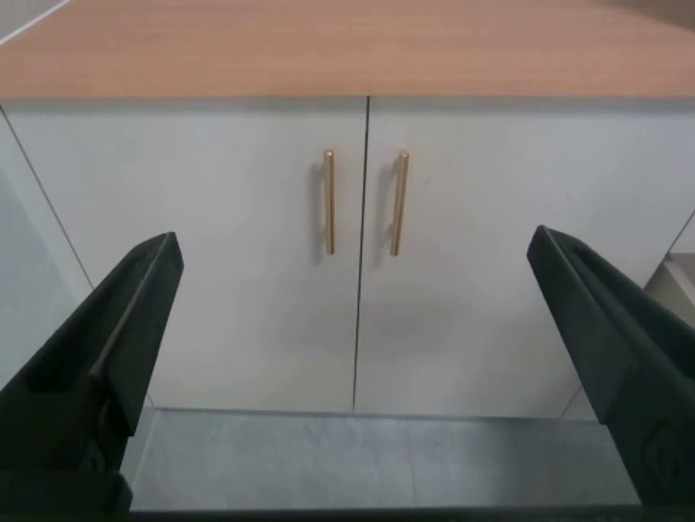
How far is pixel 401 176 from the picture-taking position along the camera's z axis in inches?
20.32

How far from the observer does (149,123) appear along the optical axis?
47.7 centimetres

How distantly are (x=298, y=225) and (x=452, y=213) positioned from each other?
187 millimetres

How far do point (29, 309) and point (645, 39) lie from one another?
0.810 metres

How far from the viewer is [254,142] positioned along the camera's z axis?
19.53 inches

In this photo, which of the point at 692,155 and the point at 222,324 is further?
the point at 222,324

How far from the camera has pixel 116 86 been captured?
0.446 meters

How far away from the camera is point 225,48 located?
0.513 m

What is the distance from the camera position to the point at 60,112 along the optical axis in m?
0.466

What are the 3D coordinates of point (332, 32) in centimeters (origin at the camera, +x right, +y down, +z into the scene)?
(-1.9, -26.9, 55.9)

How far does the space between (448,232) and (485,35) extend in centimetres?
23.4

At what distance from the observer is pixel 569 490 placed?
0.960m

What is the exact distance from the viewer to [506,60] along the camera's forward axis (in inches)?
19.57

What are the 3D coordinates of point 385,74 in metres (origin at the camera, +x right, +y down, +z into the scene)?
(0.036, -0.179, 0.459)

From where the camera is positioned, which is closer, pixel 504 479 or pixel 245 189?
pixel 245 189

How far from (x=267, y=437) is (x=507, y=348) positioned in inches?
21.50

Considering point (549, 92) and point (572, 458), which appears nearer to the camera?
point (549, 92)

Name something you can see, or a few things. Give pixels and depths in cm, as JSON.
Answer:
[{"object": "cabinet doors", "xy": [361, 218], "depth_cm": 58.0}]
